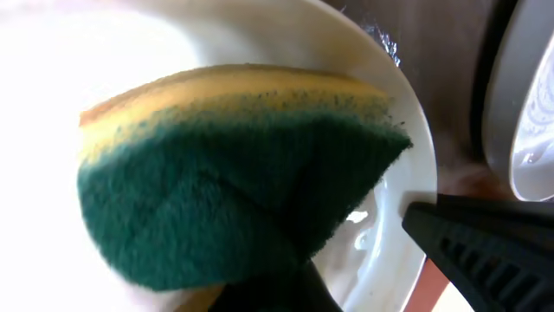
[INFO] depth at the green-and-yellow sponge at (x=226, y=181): 8 cm
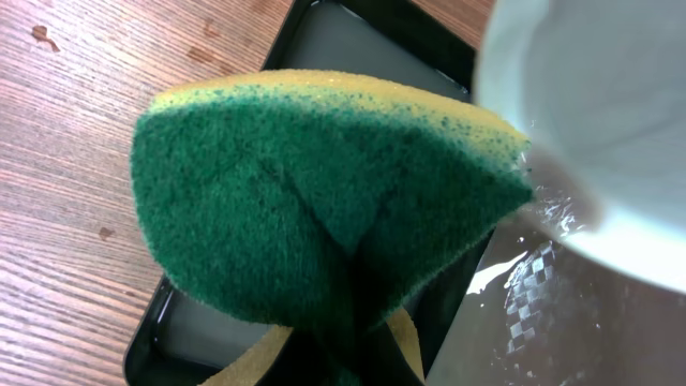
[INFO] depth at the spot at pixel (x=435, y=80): 26 cm
